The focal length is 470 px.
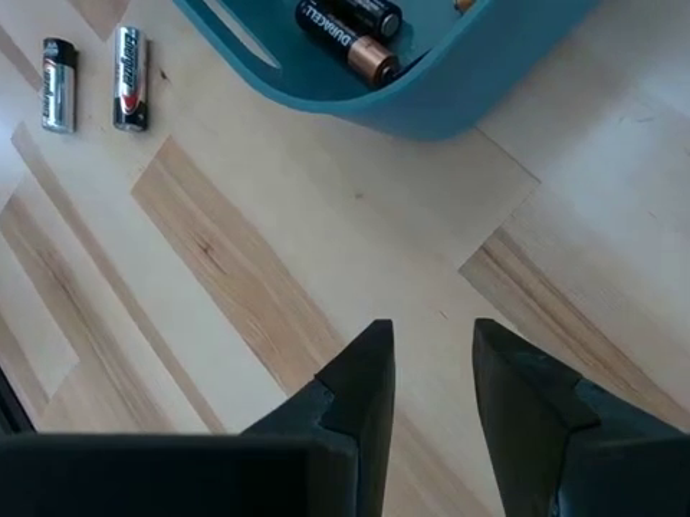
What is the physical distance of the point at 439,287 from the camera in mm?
175

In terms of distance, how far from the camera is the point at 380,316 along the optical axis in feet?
0.609

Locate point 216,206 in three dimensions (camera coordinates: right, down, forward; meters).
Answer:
(-0.060, -0.025, 0.225)

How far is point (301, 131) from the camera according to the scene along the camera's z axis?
20.6 cm

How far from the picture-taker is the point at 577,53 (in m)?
0.156

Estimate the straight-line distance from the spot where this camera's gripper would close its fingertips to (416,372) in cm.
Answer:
7.4

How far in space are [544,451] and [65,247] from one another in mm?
279

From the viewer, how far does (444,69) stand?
106 millimetres

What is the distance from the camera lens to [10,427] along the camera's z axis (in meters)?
0.284

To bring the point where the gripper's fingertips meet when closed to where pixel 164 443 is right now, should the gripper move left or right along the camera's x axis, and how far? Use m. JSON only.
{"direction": "left", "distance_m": 0.033}

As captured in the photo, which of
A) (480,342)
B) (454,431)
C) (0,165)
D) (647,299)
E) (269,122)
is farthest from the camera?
(0,165)

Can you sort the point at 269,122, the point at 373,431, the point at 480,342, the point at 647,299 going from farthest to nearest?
the point at 269,122 > the point at 647,299 > the point at 480,342 > the point at 373,431

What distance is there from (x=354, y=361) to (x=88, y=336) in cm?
22.7

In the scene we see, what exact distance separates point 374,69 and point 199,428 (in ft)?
0.580

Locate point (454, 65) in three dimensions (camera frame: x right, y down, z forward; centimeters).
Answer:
(2.6, -4.5, 10.8)

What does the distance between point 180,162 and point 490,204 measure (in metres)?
0.153

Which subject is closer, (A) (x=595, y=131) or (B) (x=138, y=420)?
(A) (x=595, y=131)

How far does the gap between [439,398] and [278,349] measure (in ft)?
0.241

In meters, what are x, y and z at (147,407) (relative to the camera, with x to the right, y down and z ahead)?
(-0.098, 0.074, 0.239)

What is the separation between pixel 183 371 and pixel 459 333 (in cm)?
13.6

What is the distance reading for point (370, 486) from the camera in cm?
7.0

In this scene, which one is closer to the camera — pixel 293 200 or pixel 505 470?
pixel 505 470

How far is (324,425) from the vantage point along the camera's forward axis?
2.42 inches

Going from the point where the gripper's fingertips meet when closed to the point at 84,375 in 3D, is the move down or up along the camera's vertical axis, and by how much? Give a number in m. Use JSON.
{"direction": "down", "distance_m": 0.043}

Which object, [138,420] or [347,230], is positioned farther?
[138,420]

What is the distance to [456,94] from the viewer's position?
0.410 feet

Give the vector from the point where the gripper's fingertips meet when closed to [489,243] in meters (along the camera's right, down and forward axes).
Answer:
(0.033, -0.025, 0.059)
